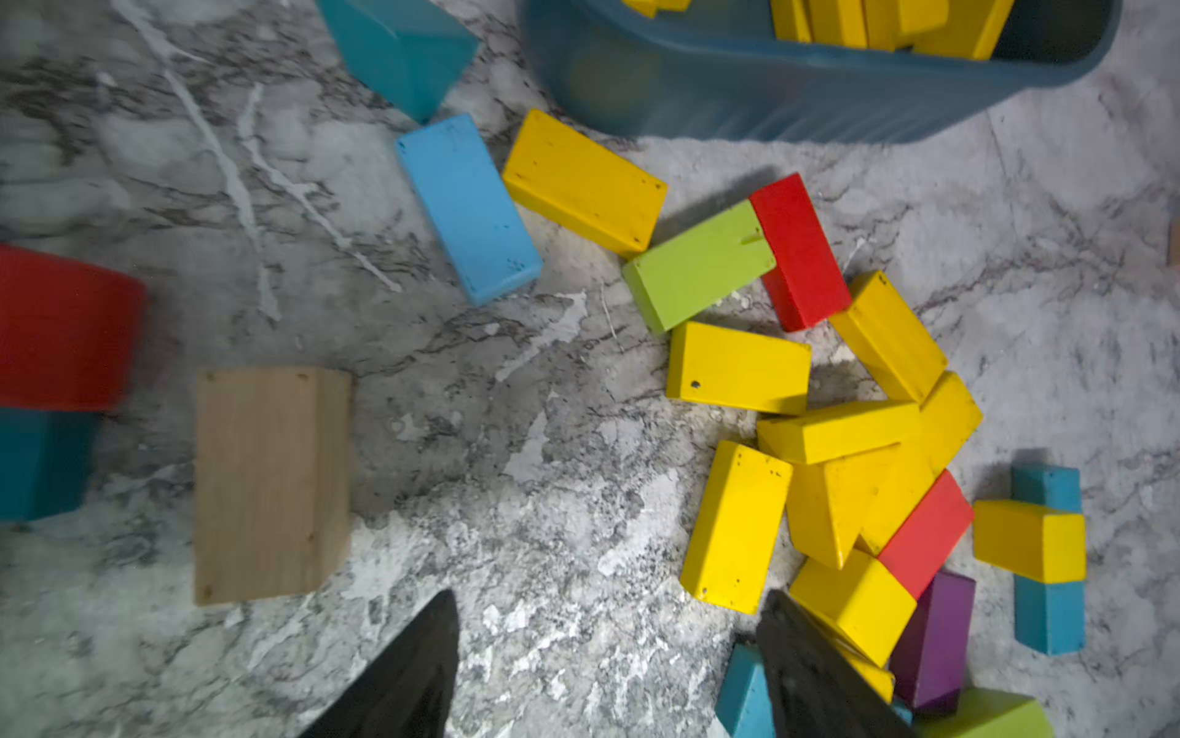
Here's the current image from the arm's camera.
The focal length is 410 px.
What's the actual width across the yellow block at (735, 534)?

About 33 mm, judging by the image.

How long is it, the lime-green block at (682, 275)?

Somewhere around 61 mm.

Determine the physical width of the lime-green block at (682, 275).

Something like 28 mm.

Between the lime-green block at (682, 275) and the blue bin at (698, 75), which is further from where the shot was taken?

The lime-green block is the farther one.

